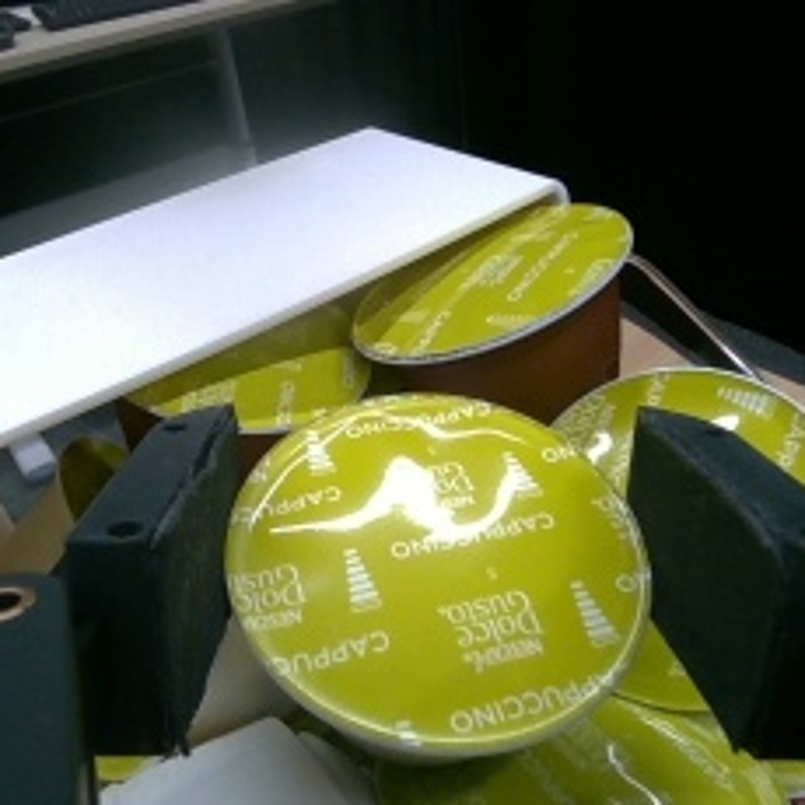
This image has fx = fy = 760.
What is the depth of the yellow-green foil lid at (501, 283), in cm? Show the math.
Physical span ≈ 5.1 cm
Edges: (361, 348), (627, 225)
Span in the image = √((627 - 361)² + (348 - 225)²) = 293 px
Depth = focal length × physical span / span in the image = 760 × 5.1 / 293 = 13.2 cm
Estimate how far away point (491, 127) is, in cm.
156.1
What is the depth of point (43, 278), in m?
0.15
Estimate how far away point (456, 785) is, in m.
0.10
